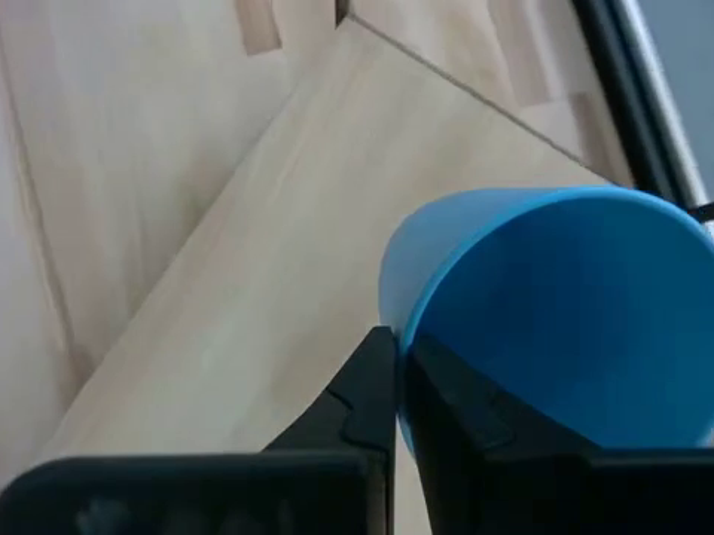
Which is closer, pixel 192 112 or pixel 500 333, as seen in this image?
pixel 500 333

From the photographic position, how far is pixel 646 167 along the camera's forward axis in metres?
0.282

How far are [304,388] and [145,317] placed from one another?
0.277 ft

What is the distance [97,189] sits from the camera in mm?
286

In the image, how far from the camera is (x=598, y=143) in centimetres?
29.2

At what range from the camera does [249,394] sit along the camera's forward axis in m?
0.233

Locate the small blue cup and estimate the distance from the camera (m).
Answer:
(567, 321), 0.142 m

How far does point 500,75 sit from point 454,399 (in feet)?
0.900

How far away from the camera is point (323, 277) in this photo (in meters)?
0.241

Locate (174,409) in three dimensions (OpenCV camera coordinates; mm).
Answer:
(-87, 68, 232)

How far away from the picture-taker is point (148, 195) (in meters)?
0.286

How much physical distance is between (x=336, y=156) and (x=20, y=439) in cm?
23.5

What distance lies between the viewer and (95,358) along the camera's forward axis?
275 mm

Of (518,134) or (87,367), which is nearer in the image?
(518,134)

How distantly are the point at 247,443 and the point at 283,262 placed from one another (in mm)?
88

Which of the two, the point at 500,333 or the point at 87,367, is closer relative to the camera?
the point at 500,333

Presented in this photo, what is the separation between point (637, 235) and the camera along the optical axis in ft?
0.385

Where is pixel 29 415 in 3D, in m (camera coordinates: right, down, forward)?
(-0.184, 0.083, 0.272)
